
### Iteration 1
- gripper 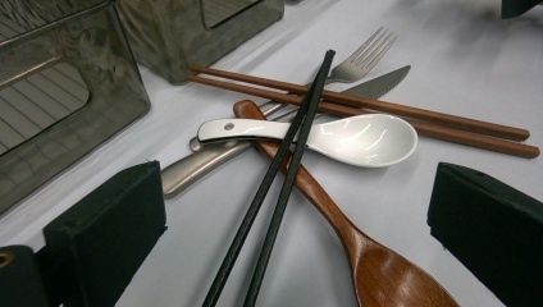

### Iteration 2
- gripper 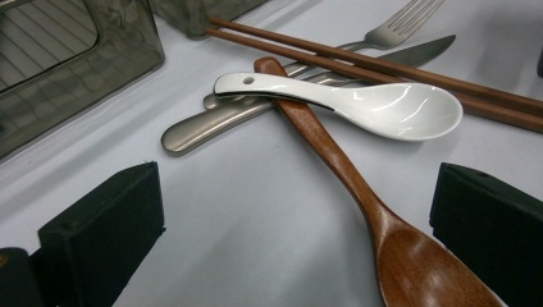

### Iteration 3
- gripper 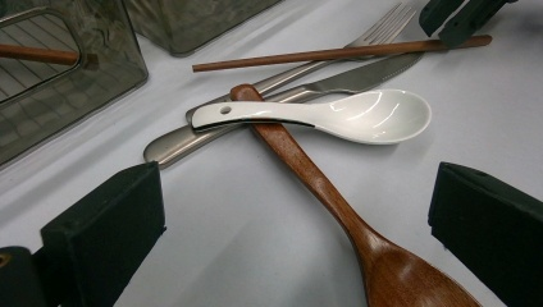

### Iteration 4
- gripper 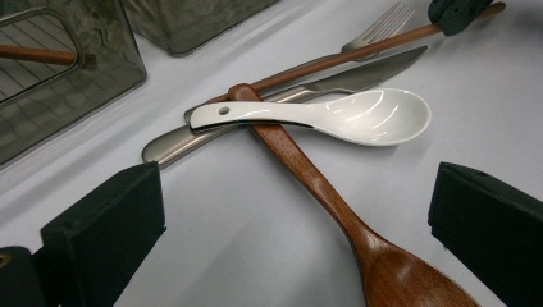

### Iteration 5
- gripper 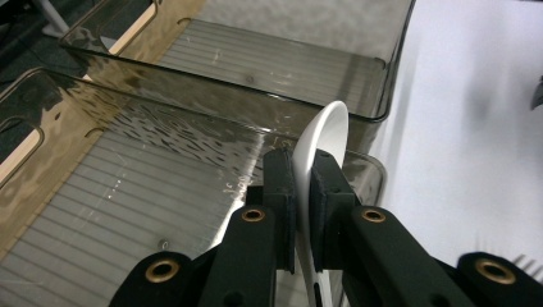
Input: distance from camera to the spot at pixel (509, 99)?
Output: approximately 26.1 centimetres
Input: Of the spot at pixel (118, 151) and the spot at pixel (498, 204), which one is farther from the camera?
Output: the spot at pixel (118, 151)
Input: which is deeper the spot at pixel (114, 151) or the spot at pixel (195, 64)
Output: the spot at pixel (195, 64)
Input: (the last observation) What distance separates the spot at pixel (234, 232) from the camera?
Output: approximately 6.4 centimetres
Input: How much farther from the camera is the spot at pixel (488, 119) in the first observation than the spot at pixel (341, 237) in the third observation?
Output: 8.3 centimetres
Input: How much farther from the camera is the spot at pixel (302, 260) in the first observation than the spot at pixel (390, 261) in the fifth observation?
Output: 8.8 centimetres
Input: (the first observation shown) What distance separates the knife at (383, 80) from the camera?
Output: approximately 23.1 centimetres
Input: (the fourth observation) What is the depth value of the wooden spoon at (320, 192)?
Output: approximately 12.9 centimetres
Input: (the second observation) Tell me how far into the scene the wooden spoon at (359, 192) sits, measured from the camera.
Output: approximately 12.4 centimetres
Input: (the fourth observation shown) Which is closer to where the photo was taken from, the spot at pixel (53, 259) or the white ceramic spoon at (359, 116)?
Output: the spot at pixel (53, 259)
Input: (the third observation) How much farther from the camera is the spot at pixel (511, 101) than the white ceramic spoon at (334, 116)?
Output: approximately 3.9 centimetres
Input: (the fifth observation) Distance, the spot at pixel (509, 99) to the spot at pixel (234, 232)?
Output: approximately 31.3 centimetres
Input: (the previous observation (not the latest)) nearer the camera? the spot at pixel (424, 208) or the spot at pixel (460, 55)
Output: the spot at pixel (424, 208)
